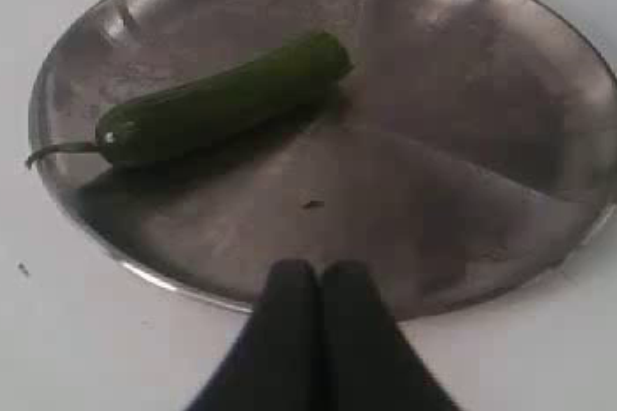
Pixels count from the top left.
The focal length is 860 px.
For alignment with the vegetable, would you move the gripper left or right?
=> Left
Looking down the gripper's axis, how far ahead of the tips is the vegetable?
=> 23.6 centimeters
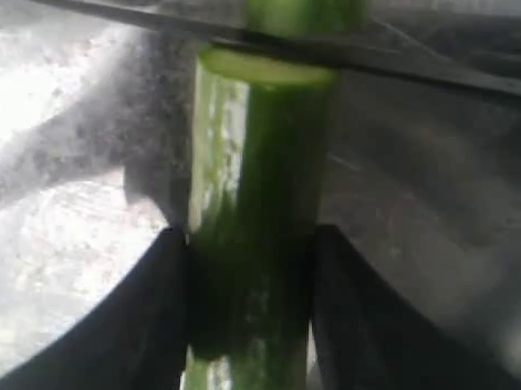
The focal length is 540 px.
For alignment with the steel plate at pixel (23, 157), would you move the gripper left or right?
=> Left
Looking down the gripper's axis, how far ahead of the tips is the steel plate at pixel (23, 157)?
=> 1.7 centimeters
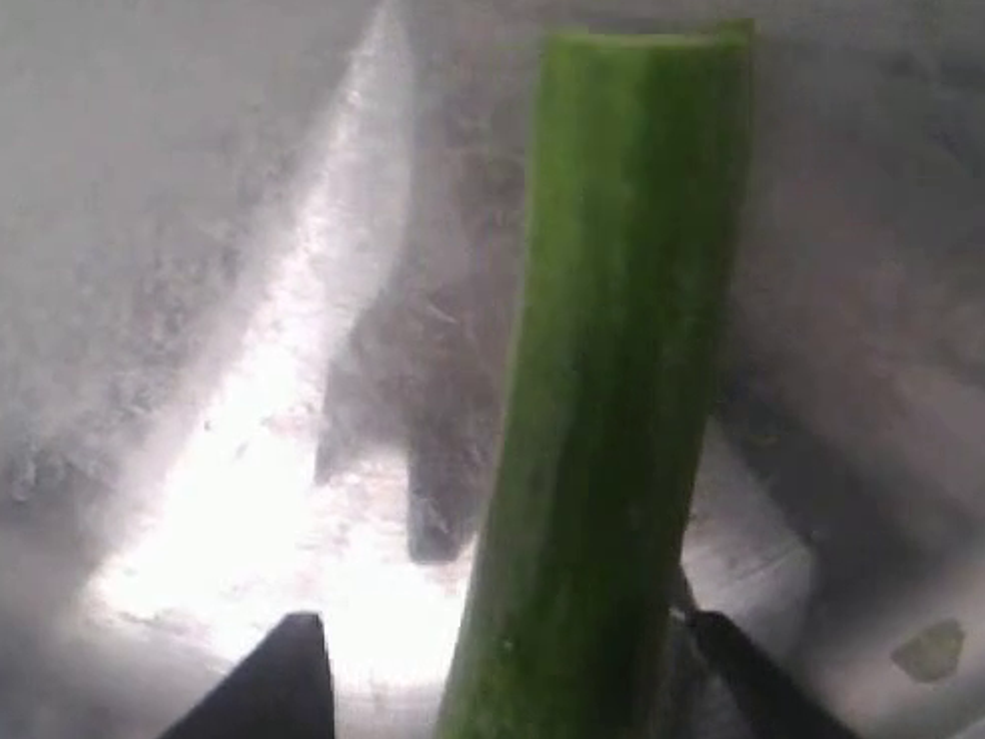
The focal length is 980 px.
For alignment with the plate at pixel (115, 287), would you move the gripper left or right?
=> Left
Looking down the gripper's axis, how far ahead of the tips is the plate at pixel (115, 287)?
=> 5.0 centimeters
